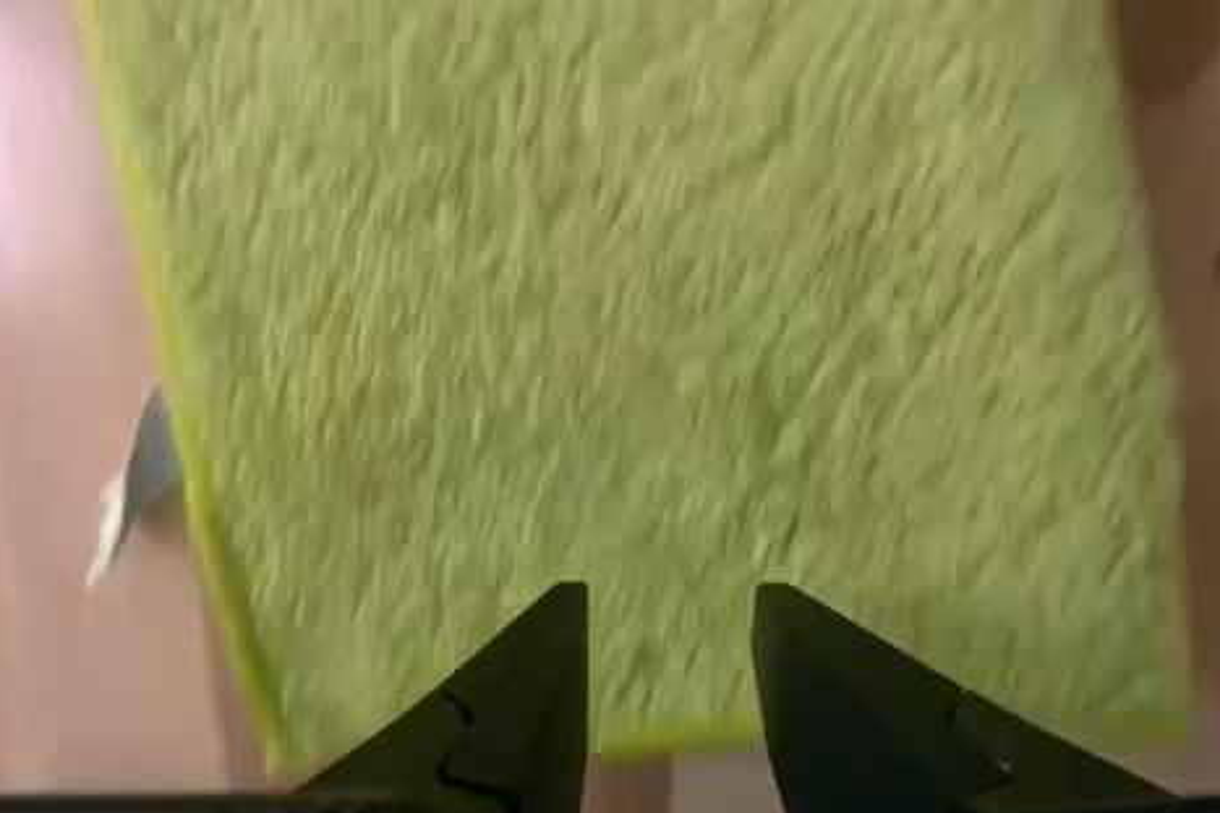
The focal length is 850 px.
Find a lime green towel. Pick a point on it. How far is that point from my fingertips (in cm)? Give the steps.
Where the fingertips would meet: at (685, 625), depth ~ 11.0 cm
Lime green towel: at (649, 291), depth ~ 12.1 cm
Forward = object depth - fingertip depth = 12.1 - 11.0 = 1.1 cm
Right of the fingertips ~ -0.4 cm
Down from the fingertips ~ -4.6 cm
Distance = sqrt(forward**2 + right**2 + down**2) = sqrt(1.1**2 + (-0.4)**2 + (-4.6)**2) = 4.7 cm
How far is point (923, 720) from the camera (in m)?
0.069
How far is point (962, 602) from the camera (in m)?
0.117
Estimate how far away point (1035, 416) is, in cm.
11.1
